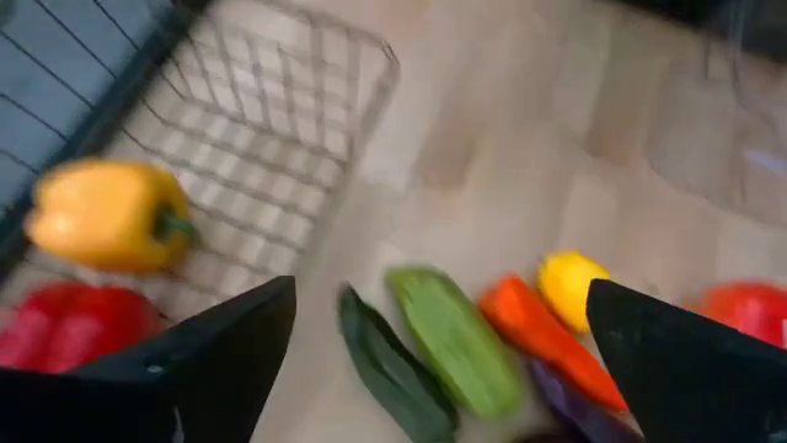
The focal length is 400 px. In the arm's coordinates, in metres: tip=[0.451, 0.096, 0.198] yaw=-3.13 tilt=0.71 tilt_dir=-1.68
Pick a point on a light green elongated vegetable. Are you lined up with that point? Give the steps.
Light green elongated vegetable: at (453, 340)
Going straight down, the gripper lands at: (385, 342)
Offset right in the image ~ 0.046 m
Offset up in the image ~ 0.001 m
Image right, in the arm's axes = (cos(yaw), sin(yaw)) = (cos(-3.13), sin(-3.13)) = (-1.000, -0.012)
Image up, in the arm's axes = (-sin(yaw), cos(yaw)) = (0.012, -1.000)
Move = offset right * image right + offset up * image up = 0.046 * (-1.000, -0.012) + 0.001 * (0.012, -1.000) = (-0.046, -0.002) m
Goal = tip + move = (0.451, 0.096) + (-0.046, -0.002) = (0.405, 0.094) m
Distance to move = sqrt((-0.046)**2 + (-0.002)**2) = 0.046 m
Lined up (within 0.02 m)? 0.046 >= 0.02, so no
